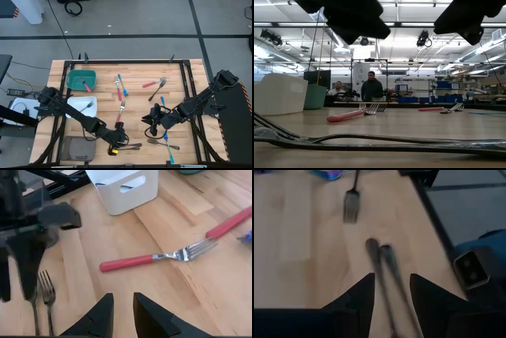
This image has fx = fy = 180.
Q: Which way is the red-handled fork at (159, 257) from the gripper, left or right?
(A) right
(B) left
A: (A)
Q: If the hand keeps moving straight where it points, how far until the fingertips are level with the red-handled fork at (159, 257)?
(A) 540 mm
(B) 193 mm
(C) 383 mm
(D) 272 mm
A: (B)
